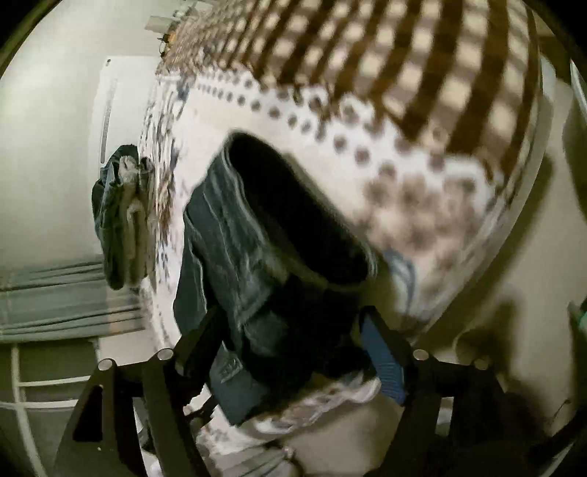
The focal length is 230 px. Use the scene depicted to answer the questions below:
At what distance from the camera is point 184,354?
0.238 feet

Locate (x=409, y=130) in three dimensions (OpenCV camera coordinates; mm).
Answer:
(56, -55, 84)

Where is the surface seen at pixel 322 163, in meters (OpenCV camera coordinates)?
(0.019, -0.049, 0.122)

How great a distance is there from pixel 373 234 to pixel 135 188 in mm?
661

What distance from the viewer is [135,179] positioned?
52.1 centimetres

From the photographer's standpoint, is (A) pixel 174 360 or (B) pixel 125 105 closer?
(A) pixel 174 360

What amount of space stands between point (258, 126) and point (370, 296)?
0.144 m

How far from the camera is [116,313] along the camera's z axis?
5.530 ft

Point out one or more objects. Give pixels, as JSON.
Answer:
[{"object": "brown checked cover", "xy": [422, 66]}]

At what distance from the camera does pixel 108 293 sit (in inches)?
70.61

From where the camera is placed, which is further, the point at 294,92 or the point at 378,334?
the point at 294,92

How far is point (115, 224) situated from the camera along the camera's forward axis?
1.691ft

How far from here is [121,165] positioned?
552 millimetres

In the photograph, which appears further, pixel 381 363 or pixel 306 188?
pixel 306 188

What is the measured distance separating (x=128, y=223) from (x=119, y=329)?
1787mm

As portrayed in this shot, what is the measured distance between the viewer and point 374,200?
0.340ft

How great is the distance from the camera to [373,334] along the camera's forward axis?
8.8 centimetres

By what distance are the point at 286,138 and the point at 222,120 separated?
0.337 ft
